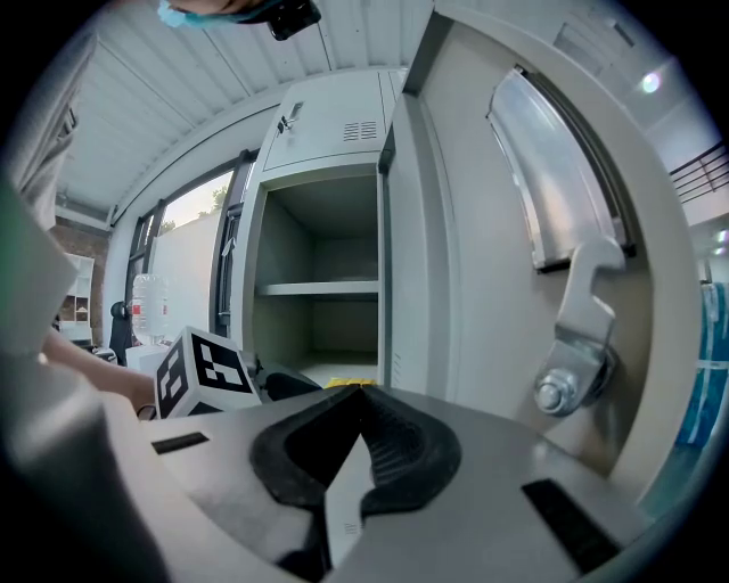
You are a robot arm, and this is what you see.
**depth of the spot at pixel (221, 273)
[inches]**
The camera is 41.4 inches from the spot at pixel (221, 273).

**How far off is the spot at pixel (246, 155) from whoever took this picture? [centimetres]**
Maybe 114.6 centimetres.

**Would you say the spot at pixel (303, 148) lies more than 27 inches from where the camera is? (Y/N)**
N

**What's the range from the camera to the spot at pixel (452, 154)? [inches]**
Depth: 3.7 inches.

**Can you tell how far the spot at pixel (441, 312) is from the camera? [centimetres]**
It's 10.7 centimetres away.

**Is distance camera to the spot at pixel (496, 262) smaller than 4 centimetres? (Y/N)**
N

